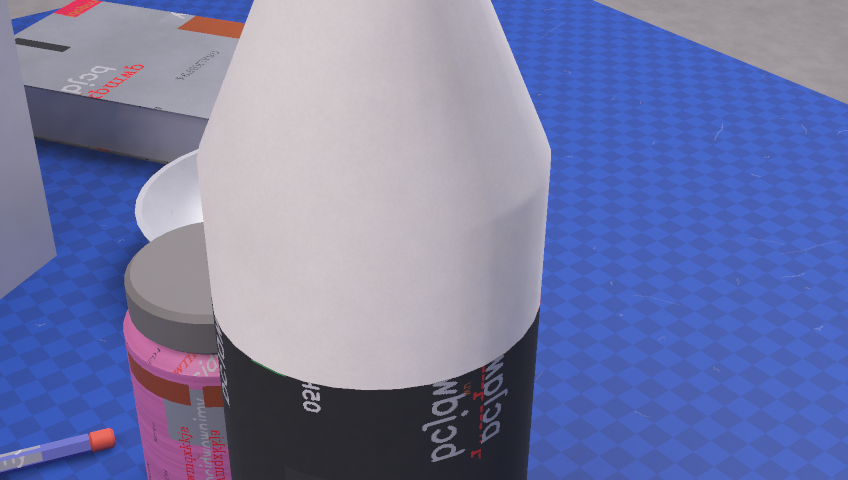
How much deeper does point (55, 22) sit in the image than point (467, 135) in cm? Just the number.
49.1
How much deeper does point (803, 338) sit in the image than point (437, 135) in cm? Just the number.
28.3
How much deeper does point (71, 285) sit in the image than point (468, 218) in cm? Just the number.
30.8
what depth is point (350, 252) at
Give it in cm. Just the number.
21.8
How far are point (55, 22) and point (468, 218) from each other in cm? Just the number.
55.8
Point (467, 135) from point (71, 285), distance in cm? Just the number.
35.5
